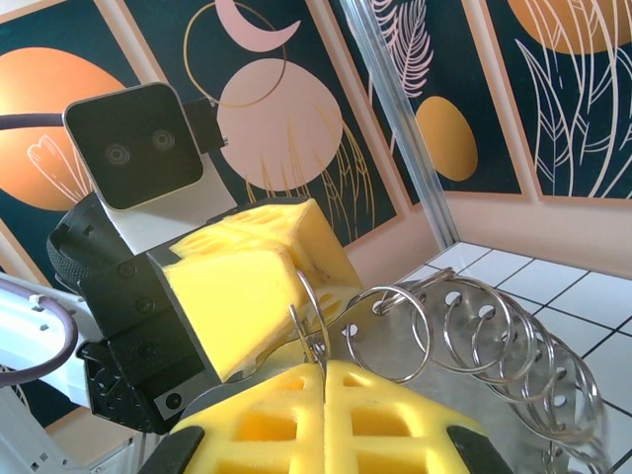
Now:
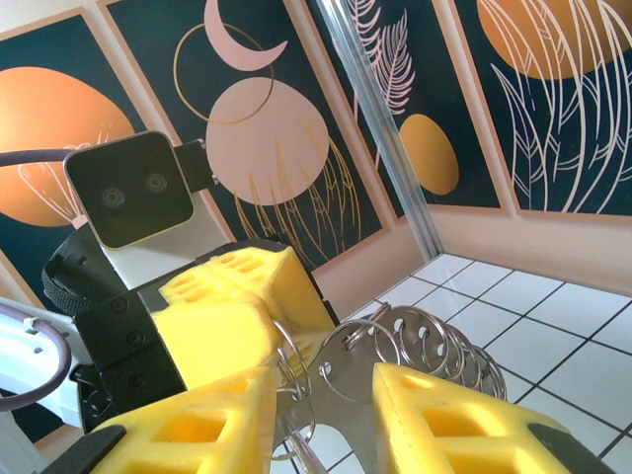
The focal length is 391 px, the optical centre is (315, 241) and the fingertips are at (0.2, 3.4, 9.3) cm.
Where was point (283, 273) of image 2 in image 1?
[308, 220]
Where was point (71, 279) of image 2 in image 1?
[77, 250]
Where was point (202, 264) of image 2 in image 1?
[215, 223]
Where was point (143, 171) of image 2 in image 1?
[149, 126]
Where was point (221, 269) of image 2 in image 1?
[237, 224]
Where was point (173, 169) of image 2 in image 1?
[181, 125]
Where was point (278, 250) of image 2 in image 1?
[299, 202]
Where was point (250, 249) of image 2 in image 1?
[266, 206]
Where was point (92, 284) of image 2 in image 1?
[98, 255]
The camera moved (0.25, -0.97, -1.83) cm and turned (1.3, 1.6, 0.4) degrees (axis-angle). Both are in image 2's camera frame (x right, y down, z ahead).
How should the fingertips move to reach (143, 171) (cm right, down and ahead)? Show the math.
In image 1: (149, 126)
Lens distortion: small
With the camera's turn undone = (149, 126) rotated by (-1.3, -1.6, -0.4) degrees = (136, 135)
Parallax in y = 135 - 171 = -36 px
Pixels from centre = 135 - 241 = -106 px
Depth = (focal length × move down - pixels from centre × move ahead) / parallax = (391 × (-0.97) - (-106) × (-1.83)) / (-36) = (-379.27 - 193.98) / (-36) = -573.25 / (-36) = 15.9 cm
Right of the camera = (x - centre x) × depth / focal length = (143 - 315) × 15.9 / 391 = -7.0 cm
Down from the camera = (y - centre y) × depth / focal length = (171 - 241) × 15.9 / 391 = -2.8 cm
Offset = (right, down, depth) - fingertips = (-7.0, -2.8, 15.9) - (0.2, 3.4, 9.3) = (-7.2, -6.2, 6.6) cm
If I closed now, would that point be between the fingertips? no
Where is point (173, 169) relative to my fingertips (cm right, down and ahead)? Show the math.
In image 1: (181, 125)
Lens distortion: small
With the camera's turn undone = (181, 125) rotated by (-1.3, -1.6, -0.4) degrees = (169, 134)
Parallax in y = 134 - 169 = -35 px
Pixels from centre = 134 - 241 = -107 px
Depth = (focal length × move down - pixels from centre × move ahead) / parallax = (391 × (-0.97) - (-107) × (-1.83)) / (-35) = (-379.27 - 195.81) / (-35) = -575.08 / (-35) = 16.4 cm
Right of the camera = (x - centre x) × depth / focal length = (173 - 315) × 16.4 / 391 = -6.0 cm
Down from the camera = (y - centre y) × depth / focal length = (169 - 241) × 16.4 / 391 = -3.0 cm
Offset = (right, down, depth) - fingertips = (-6.0, -3.0, 16.4) - (0.2, 3.4, 9.3) = (-6.2, -6.4, 7.1) cm
If I closed now, would that point be between the fingertips? no
